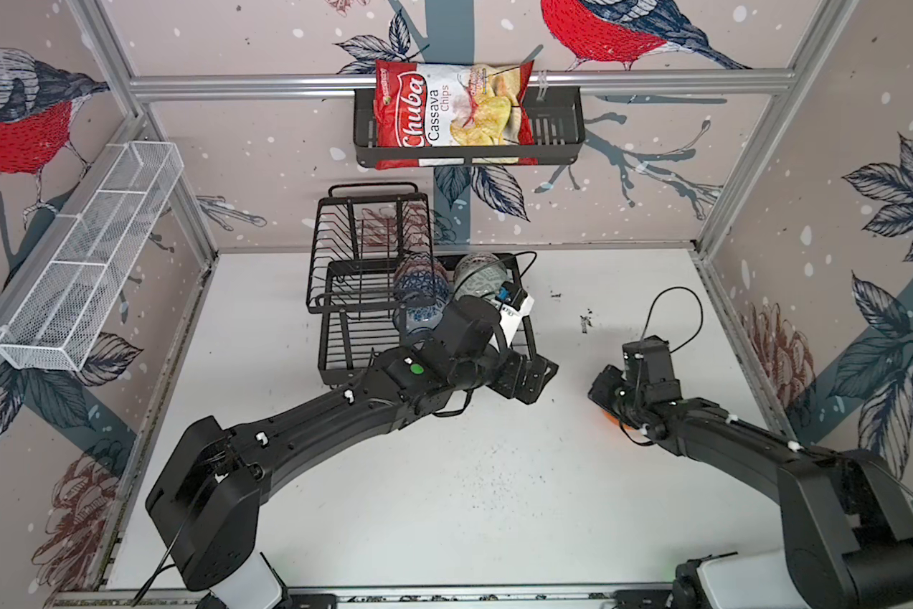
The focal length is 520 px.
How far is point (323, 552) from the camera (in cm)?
81.9
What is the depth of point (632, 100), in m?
1.022
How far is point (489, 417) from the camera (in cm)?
96.3
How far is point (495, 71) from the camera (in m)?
0.886
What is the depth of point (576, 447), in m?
0.928
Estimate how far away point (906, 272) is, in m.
0.736
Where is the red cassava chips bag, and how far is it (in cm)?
(418, 104), 90.7 cm
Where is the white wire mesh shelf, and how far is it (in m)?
(64, 309), 0.730 m
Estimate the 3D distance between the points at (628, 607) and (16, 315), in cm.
92.1
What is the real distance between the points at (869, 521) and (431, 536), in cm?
56.3
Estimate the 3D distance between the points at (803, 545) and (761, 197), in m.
0.884
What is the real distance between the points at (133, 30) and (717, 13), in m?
1.018
